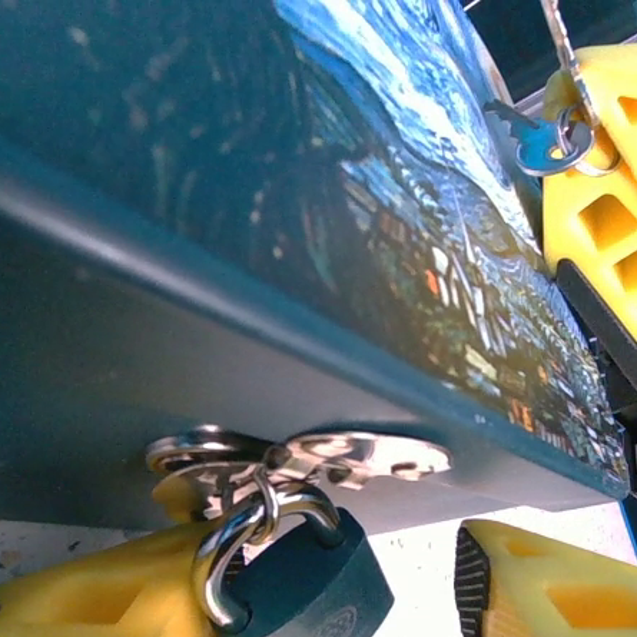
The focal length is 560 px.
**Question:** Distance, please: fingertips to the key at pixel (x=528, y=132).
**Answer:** About 0.088 m

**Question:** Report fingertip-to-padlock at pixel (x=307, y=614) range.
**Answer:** About 0.025 m

